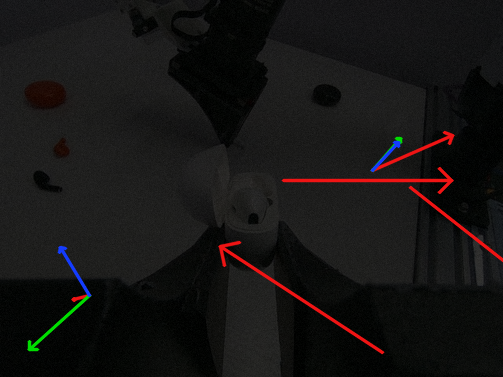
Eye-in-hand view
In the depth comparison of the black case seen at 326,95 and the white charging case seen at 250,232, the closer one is the white charging case.
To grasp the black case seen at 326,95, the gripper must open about 0.05 m.
